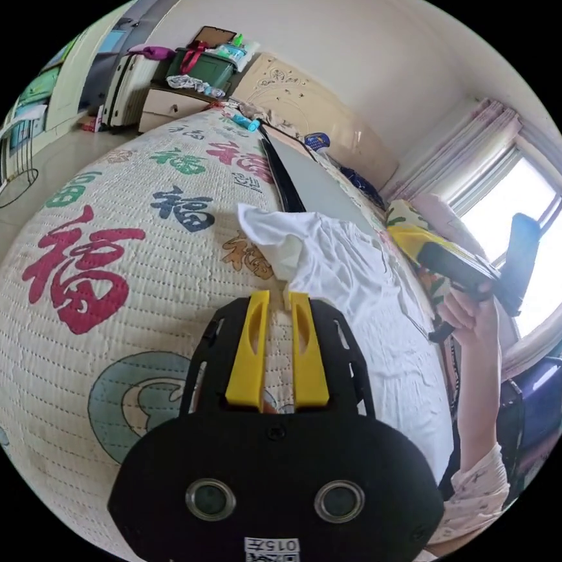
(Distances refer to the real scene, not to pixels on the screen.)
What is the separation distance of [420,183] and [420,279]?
186.4 cm

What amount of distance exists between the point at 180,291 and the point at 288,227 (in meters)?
0.257

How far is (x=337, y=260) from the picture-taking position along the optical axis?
432mm

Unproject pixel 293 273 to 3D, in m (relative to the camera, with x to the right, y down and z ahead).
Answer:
(0.020, -0.013, 0.296)

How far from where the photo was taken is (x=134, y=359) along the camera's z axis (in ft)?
0.455

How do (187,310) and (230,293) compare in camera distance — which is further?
(230,293)

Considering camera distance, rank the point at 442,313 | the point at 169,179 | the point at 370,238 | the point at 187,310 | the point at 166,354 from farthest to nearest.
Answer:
the point at 442,313
the point at 370,238
the point at 169,179
the point at 187,310
the point at 166,354

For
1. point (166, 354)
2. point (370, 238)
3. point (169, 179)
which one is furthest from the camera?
point (370, 238)

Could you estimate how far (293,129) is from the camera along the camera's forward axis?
184.3 cm

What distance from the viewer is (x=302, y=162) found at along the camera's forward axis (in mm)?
1110

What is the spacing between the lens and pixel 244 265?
290 millimetres

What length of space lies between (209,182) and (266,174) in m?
0.293

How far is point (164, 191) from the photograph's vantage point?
29.1 centimetres

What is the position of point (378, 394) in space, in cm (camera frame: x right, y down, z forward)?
(18.7, 21.6, 27.6)

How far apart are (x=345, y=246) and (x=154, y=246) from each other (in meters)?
0.515

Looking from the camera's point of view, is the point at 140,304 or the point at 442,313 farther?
the point at 442,313

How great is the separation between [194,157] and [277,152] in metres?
0.626

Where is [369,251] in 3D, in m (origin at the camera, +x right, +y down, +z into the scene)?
(0.359, -0.123, 0.680)

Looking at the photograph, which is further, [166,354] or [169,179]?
[169,179]

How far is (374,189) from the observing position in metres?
2.602

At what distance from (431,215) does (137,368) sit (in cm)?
247.4

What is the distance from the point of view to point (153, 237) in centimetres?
22.8

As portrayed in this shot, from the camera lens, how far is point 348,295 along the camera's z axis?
38.7 cm
